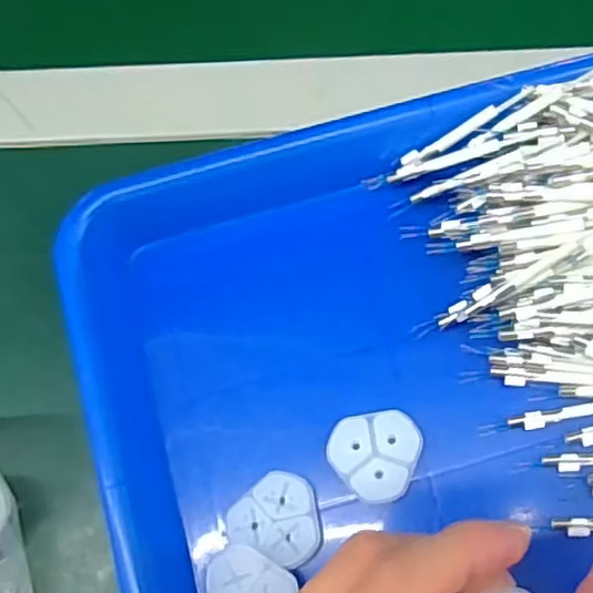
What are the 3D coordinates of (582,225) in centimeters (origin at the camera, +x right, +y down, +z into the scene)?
(11.6, -2.9, 27.9)

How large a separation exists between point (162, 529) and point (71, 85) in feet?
0.734

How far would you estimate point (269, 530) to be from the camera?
28.2 cm

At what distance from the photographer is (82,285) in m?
0.312

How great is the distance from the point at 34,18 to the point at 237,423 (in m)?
0.676

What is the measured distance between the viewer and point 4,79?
1.284 feet

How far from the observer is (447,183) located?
304 millimetres

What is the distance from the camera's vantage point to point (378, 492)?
277 millimetres

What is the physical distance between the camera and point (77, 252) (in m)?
0.314

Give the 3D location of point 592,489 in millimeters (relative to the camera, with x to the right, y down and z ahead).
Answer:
(120, 78, 267)

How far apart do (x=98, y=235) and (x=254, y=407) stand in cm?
9.5

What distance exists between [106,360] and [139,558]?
0.079m

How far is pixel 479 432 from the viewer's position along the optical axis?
283mm

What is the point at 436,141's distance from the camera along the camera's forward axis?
0.316 metres

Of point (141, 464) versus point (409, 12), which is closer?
point (141, 464)

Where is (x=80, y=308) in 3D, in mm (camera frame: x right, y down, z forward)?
(-84, 7, 308)

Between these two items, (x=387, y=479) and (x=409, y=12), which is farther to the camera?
(x=409, y=12)

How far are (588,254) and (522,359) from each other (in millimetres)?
51

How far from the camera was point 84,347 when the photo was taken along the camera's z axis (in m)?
0.302

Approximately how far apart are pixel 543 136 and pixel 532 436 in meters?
0.125
